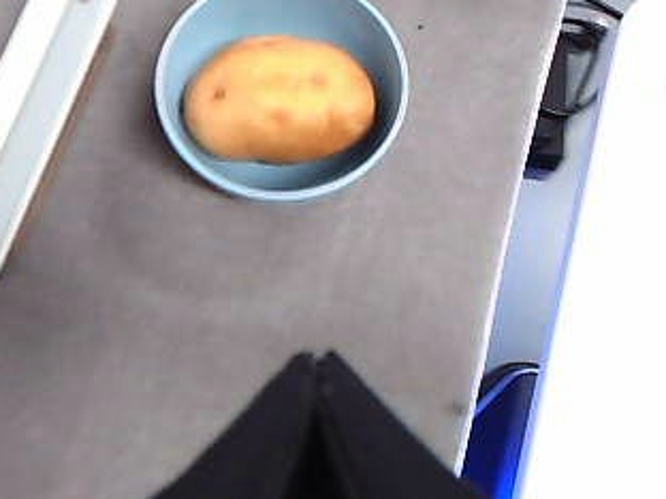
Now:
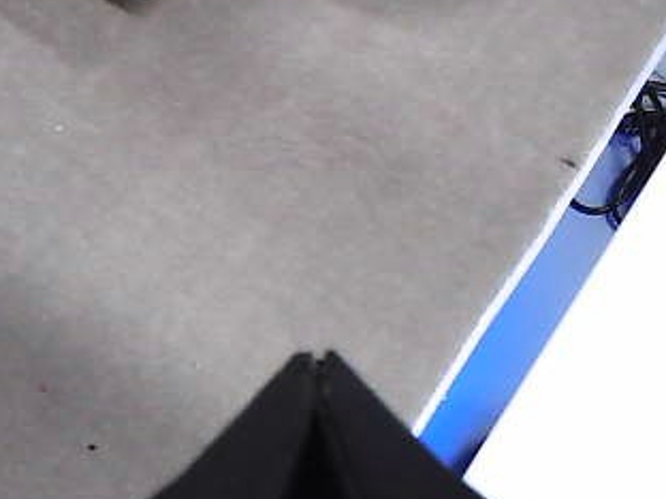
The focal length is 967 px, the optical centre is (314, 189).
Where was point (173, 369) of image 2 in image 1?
out of view
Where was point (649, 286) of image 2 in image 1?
out of view
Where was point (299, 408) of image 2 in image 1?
on the gripper
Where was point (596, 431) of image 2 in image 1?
out of view
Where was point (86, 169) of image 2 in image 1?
out of view
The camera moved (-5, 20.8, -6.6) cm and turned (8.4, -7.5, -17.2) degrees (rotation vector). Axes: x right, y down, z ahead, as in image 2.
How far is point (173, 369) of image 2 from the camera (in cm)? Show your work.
Same point in image 1: out of view, so can't triangulate
Depth ≈ 44.5 cm
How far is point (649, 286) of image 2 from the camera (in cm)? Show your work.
Same point in image 1: out of view, so can't triangulate
Depth ≈ 46.4 cm
